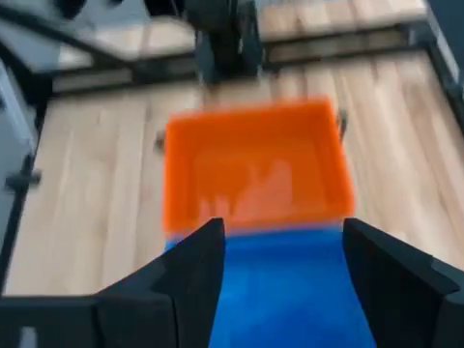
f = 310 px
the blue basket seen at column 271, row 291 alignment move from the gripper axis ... right: 1 mm; down: 140 mm
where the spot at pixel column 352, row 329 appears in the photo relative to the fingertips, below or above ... below
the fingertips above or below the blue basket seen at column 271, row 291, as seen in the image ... above
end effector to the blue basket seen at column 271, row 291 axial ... 131 mm
